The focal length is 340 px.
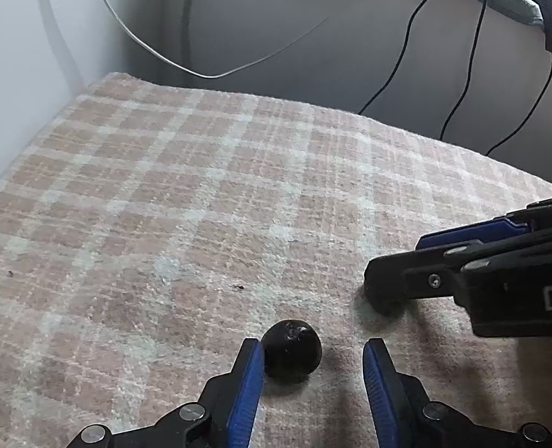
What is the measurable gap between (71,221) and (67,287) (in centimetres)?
4.5

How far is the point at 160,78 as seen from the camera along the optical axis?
0.436 m

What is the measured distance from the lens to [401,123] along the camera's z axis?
1.415 ft

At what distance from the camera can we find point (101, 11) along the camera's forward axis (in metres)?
0.247

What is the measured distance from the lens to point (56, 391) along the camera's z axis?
10.2cm

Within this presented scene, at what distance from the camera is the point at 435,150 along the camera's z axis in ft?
0.919

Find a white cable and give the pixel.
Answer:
(140, 42)

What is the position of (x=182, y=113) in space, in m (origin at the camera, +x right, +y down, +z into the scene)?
(-0.075, -0.088, 0.253)

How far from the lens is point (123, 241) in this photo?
0.526 feet

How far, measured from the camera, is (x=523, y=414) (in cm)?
11.4

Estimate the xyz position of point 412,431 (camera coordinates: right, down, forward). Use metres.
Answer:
(0.032, 0.049, 0.064)

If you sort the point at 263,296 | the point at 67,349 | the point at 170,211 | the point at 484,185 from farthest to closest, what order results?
1. the point at 484,185
2. the point at 170,211
3. the point at 263,296
4. the point at 67,349

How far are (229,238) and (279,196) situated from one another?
0.148 ft

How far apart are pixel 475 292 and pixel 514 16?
0.430 meters

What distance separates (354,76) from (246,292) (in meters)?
0.351

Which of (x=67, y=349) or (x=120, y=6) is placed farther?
(x=120, y=6)

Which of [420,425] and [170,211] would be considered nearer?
[420,425]

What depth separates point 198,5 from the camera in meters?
0.363
